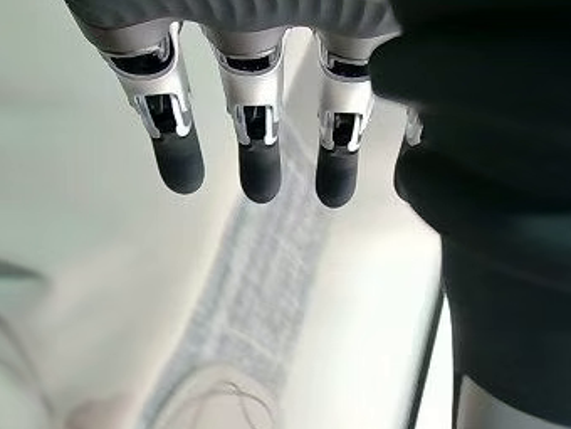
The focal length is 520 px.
- Tell me if the point at (26,137) is nearer to the camera than 0.7 metres.
- yes
- What distance separates the point at (155,280) from the camera?
- 0.396 metres
- Need the camera-distance difference: the point at (288,359) minus the point at (118,233).
- 0.925 metres
- please estimate depth for the point at (94,207)
- 0.326 metres
- How far from the camera would you say the point at (190,416) is?
- 0.960 metres
- What's the depth of the point at (240,285) in this frame?
- 1.098 metres
